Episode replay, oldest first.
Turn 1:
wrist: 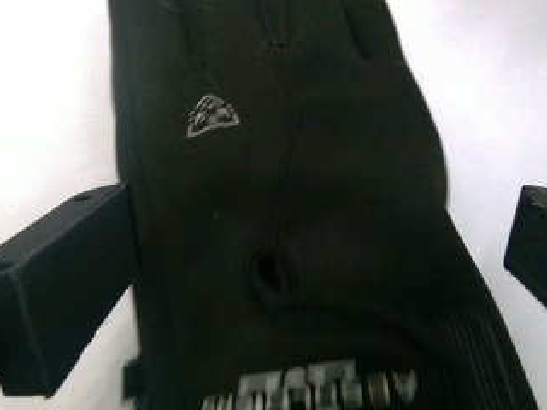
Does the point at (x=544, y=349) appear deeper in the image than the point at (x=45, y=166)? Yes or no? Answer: no
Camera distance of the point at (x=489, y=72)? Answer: 6 inches
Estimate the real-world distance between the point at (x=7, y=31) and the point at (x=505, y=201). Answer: 8 inches
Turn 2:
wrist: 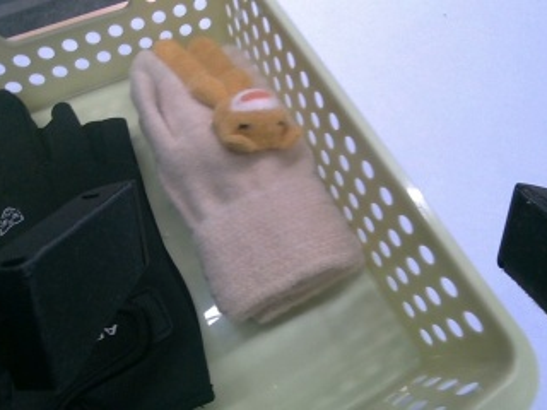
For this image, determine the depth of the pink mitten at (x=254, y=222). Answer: 7 inches
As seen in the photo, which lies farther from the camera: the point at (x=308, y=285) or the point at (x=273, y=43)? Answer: the point at (x=273, y=43)
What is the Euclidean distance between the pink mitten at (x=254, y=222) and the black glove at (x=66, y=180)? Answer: 4 inches
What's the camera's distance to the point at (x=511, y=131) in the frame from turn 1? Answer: 6 inches
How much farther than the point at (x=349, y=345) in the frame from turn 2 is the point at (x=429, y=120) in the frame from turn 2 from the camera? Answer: 3 inches
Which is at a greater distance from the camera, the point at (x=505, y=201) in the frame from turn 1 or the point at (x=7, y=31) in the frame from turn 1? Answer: the point at (x=7, y=31) in the frame from turn 1
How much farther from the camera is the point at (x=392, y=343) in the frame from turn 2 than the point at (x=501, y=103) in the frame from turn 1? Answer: 2 inches
